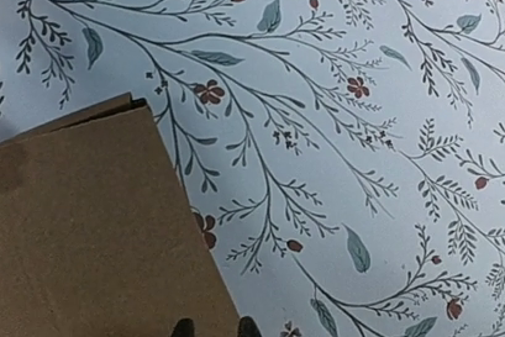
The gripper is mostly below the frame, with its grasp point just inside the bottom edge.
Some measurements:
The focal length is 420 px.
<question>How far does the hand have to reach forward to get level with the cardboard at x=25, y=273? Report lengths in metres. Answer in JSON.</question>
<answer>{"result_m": 0.032}</answer>
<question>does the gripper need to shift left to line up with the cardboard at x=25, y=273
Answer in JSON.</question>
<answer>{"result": true}</answer>
